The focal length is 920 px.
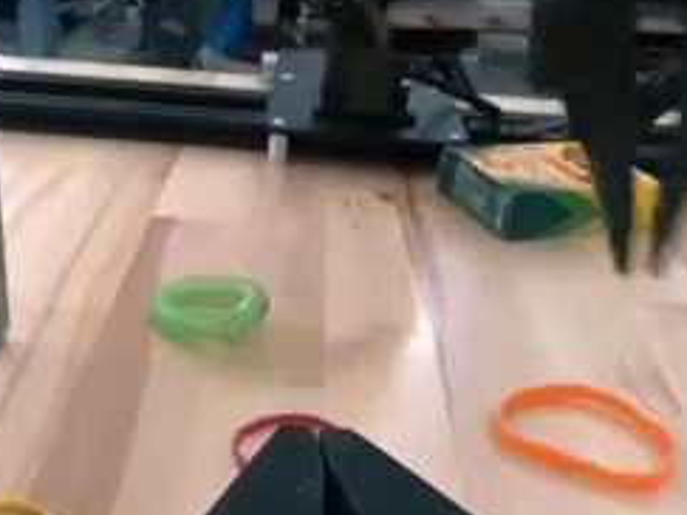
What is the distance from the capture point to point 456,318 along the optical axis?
1.355ft

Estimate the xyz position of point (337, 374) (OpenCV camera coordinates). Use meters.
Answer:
(-0.003, 0.046, 0.360)

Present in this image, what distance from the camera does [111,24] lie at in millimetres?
2634

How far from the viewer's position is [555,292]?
1.471 ft

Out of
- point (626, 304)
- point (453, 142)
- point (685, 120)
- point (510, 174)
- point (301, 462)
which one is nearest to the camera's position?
point (301, 462)

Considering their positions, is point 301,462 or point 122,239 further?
point 122,239

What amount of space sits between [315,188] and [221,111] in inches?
4.10

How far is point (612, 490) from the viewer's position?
12.42 inches

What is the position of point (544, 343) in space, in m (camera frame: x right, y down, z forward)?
(0.084, 0.037, 0.401)

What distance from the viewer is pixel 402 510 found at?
0.081m

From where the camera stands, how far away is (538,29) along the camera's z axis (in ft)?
0.953

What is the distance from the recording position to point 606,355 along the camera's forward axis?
39.9cm

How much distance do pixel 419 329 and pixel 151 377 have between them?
0.399 ft

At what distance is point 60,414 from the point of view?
31.5cm

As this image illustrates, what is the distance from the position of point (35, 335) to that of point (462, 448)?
174 millimetres

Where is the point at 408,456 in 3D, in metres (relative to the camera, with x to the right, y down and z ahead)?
(0.022, 0.069, 0.317)

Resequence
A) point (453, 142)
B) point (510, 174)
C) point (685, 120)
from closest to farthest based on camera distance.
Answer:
1. point (685, 120)
2. point (510, 174)
3. point (453, 142)

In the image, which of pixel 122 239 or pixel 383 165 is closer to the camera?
pixel 122 239

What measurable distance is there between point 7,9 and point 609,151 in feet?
6.728

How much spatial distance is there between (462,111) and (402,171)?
0.230 feet

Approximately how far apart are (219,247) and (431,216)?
0.418 ft

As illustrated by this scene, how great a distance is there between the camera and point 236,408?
1.087ft

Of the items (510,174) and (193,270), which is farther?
(510,174)
